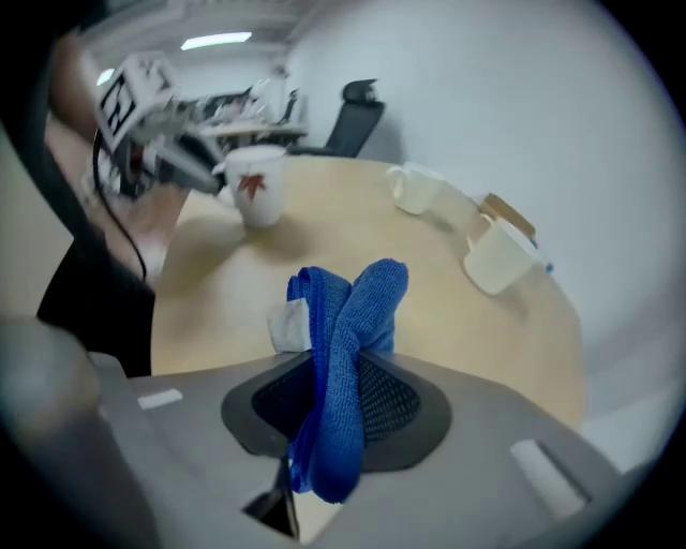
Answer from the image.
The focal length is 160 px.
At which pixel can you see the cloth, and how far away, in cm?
(346,328), 9.8 cm
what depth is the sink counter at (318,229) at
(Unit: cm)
I can't tell, because I don't see any sink counter.
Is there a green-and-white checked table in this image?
No
